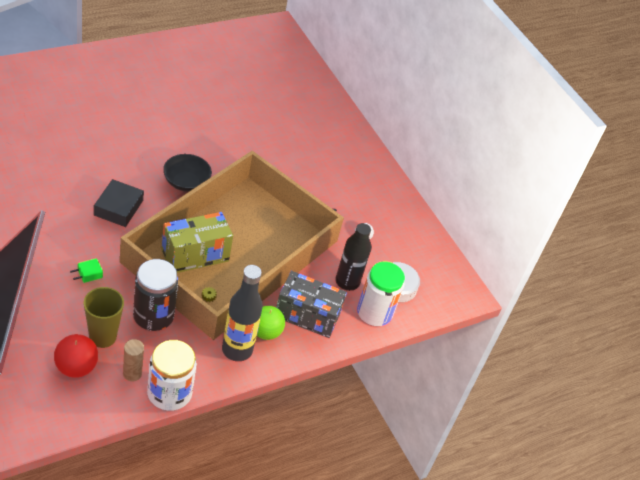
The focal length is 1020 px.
> What's the range from the camera to the jar near [171, 375]? Round it.
175 cm
> Does the surface at [196, 251] lie farther from the camera than the surface at [350, 370]?
No
> I'd like to know the distance between the bottle near [354, 258] and the jar near [171, 375]. Round it.
46 cm
> What depth does the camera see the box near [310, 304] at? Round it.
195 cm
> What's the camera depth reading for the bottle near [354, 258]? Round it.
202 cm
> Tell me which of the surface at [371, 177] and the surface at [78, 265] sits nearer to the lens.
The surface at [78, 265]
